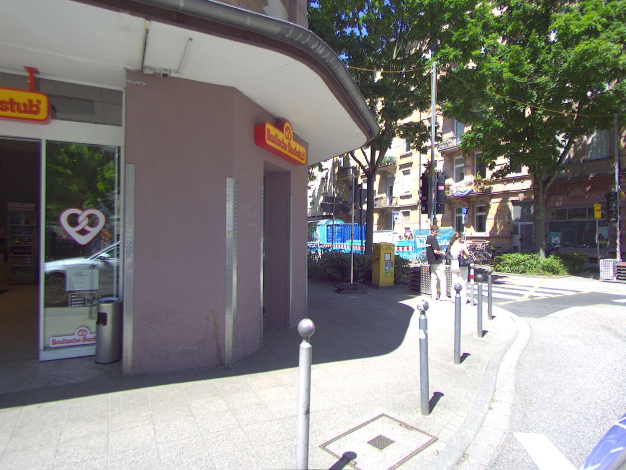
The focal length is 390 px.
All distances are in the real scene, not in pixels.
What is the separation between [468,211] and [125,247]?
2779 cm

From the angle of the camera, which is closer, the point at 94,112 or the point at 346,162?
the point at 94,112

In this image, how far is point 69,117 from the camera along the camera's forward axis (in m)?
4.06

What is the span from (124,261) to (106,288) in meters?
0.29

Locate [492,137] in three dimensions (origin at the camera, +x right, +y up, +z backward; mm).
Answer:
(7977, 4164, -17200)

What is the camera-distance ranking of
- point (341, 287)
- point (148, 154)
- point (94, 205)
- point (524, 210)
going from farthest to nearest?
1. point (524, 210)
2. point (341, 287)
3. point (148, 154)
4. point (94, 205)

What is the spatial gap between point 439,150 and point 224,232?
28954 mm

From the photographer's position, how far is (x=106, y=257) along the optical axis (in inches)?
146

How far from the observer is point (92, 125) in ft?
12.1

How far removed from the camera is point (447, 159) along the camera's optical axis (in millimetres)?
29760

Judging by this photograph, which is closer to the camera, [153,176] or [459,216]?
[153,176]

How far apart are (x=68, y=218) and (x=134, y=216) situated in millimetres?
859

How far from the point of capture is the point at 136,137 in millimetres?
3832

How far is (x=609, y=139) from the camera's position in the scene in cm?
1994

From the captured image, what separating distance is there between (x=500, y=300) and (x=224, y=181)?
24.7 ft

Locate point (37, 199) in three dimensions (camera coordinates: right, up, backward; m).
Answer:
(-2.75, 0.35, -3.88)

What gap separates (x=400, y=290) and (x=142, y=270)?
791cm

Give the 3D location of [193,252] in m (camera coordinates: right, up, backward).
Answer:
(-1.25, -0.17, -4.06)

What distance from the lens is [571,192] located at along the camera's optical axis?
70.9 ft

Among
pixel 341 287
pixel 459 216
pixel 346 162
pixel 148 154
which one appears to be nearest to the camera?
pixel 148 154

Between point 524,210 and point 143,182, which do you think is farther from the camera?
point 524,210

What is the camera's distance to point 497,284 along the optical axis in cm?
1215

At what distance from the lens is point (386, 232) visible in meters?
30.5
